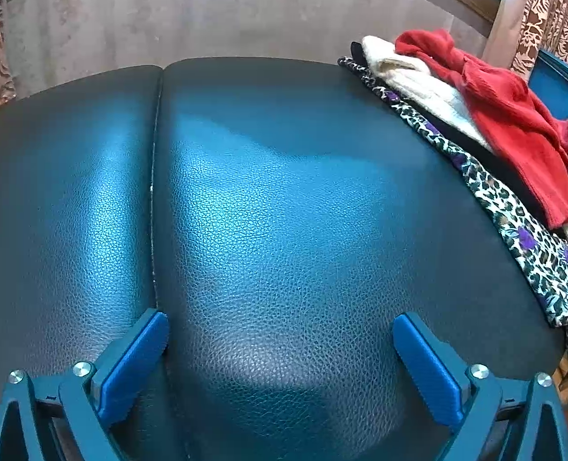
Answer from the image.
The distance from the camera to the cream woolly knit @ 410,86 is twenty-nine centimetres.
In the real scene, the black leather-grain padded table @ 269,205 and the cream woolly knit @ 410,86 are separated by twenty-eight centimetres, point to point.
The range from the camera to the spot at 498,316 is thirteen centimetres.
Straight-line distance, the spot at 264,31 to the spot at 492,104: forty-five centimetres.
